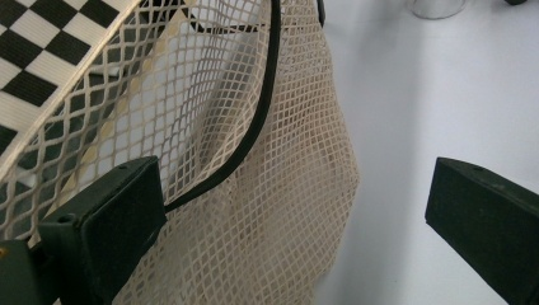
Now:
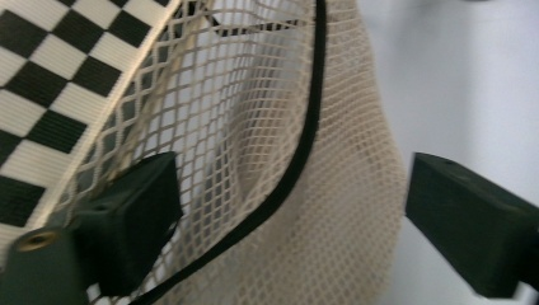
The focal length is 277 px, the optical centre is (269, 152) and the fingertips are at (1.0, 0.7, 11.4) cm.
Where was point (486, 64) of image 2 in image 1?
[432, 75]
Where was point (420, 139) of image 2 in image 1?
[374, 138]
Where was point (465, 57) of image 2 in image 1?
[416, 68]
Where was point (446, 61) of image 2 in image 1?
[400, 70]
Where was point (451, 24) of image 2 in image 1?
[406, 38]
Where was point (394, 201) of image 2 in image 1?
[348, 193]
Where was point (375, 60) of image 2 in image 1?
[332, 62]
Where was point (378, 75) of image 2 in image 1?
[334, 77]
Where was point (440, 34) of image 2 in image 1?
[396, 46]
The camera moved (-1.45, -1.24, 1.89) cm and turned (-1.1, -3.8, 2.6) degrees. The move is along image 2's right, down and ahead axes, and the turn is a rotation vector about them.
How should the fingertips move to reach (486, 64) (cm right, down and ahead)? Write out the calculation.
Match in image 1: (432, 75)
Lens distortion: small
With the camera's turn undone = (432, 75) rotated by (1.1, 3.8, -2.6) degrees = (455, 58)
Disparity in x = 455 - 486 = -31 px
Pixels from centre = 455 - 269 = 186 px
Depth = (focal length × move right - pixels from centre × move ahead) / disparity = (277 × (-1.45) - 186 × 1.89) / (-31) = (-401.65 - 351.54) / (-31) = -753.19 / (-31) = 24.3 cm
Right of the camera ≈ 19.2 cm
Down from the camera ≈ -7.9 cm
Offset = (right, down, depth) - fingertips = (19.2, -7.9, 24.3) - (1.0, 0.7, 11.4) = (18.2, -8.6, 12.9) cm
Between the fingers? no
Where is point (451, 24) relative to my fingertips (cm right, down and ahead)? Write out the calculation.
Match in image 1: (406, 38)
Lens distortion: small
With the camera's turn undone = (406, 38) rotated by (1.1, 3.8, -2.6) degrees = (425, 21)
Disparity in x = 425 - 451 = -26 px
Pixels from centre = 425 - 269 = 156 px
Depth = (focal length × move right - pixels from centre × move ahead) / disparity = (277 × (-1.45) - 156 × 1.89) / (-26) = (-401.65 - 294.84) / (-26) = -696.49 / (-26) = 26.8 cm
Right of the camera ≈ 17.8 cm
Down from the camera ≈ -12.5 cm
Offset = (right, down, depth) - fingertips = (17.8, -12.5, 26.8) - (1.0, 0.7, 11.4) = (16.8, -13.2, 15.4) cm
Between the fingers? no
